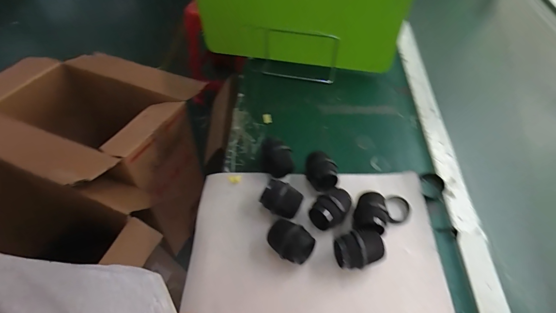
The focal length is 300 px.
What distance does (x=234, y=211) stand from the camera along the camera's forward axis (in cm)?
44.9

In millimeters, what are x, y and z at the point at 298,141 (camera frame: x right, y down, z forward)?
(35, -26, 516)

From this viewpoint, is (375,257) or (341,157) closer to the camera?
(375,257)

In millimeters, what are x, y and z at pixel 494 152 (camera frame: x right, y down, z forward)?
(430, -8, 588)

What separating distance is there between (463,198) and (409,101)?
0.21 meters

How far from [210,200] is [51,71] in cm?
89.6

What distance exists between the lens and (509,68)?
71.7 cm

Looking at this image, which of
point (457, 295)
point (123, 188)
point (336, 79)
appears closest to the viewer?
point (457, 295)

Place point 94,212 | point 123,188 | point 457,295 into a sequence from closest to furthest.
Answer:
point 457,295 < point 94,212 < point 123,188

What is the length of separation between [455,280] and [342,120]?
0.30 meters

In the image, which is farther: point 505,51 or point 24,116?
point 24,116

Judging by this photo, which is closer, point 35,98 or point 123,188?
point 123,188

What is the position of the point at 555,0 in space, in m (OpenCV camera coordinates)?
(0.807, -0.453, 0.862)

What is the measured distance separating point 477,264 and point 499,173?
9.75 inches

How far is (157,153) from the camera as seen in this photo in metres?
0.83

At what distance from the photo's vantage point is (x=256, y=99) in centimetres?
59.1

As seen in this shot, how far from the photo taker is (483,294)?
0.38 m

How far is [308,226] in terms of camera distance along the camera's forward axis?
0.44 meters

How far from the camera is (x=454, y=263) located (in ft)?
1.31

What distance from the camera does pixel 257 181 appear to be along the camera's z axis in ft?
1.56

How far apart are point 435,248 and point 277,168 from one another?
25.5 centimetres

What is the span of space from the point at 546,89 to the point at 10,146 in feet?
4.24

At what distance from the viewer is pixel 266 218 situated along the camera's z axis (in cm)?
44.3
